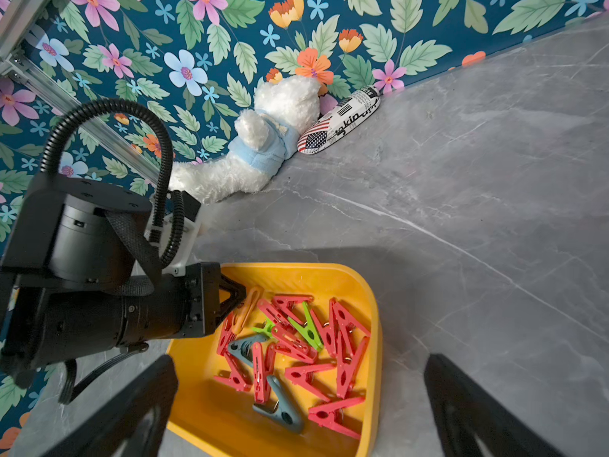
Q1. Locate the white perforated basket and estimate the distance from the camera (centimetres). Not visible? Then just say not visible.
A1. not visible

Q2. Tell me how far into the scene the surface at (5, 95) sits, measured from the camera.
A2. 50.3 cm

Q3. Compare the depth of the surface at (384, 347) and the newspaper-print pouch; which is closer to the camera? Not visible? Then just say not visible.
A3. The surface at (384, 347)

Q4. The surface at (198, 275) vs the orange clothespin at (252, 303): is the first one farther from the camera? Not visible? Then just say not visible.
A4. No

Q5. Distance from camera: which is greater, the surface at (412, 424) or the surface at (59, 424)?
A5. The surface at (59, 424)

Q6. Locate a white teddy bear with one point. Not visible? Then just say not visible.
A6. (257, 151)

